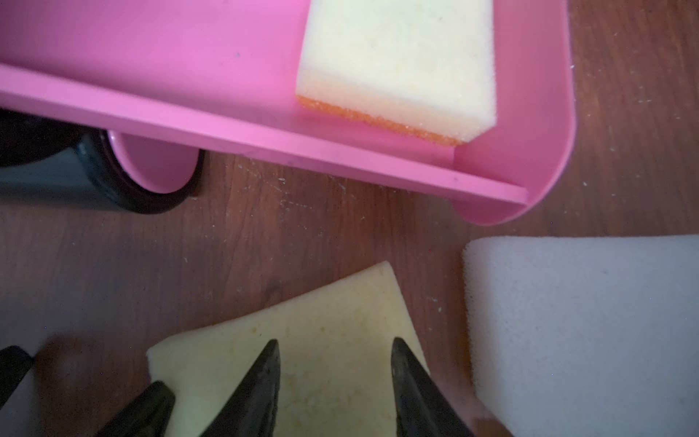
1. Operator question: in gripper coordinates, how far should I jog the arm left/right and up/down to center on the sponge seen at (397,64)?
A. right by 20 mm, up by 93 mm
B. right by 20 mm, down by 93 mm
A
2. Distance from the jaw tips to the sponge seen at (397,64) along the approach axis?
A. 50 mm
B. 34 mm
B
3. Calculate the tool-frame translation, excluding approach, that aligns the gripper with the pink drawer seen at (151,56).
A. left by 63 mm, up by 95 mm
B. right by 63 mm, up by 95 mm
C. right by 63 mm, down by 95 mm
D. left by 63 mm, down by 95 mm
A
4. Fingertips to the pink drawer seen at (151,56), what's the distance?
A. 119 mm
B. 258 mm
A
